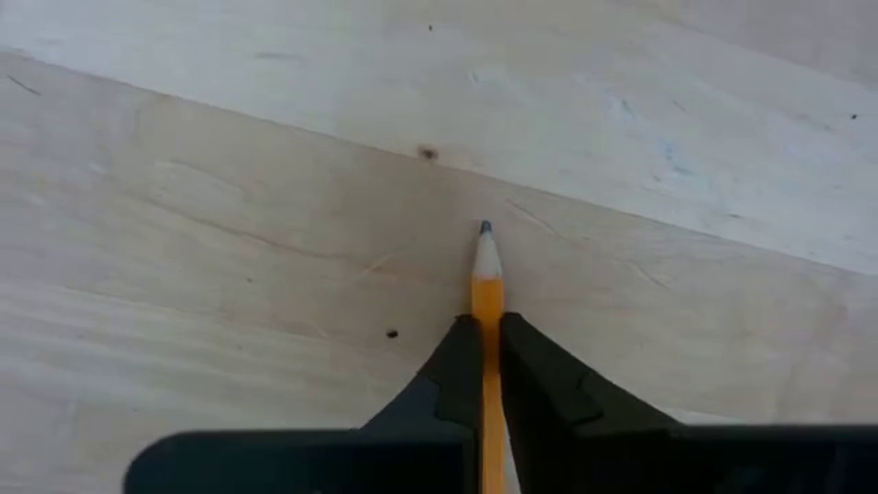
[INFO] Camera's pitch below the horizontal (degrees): 82
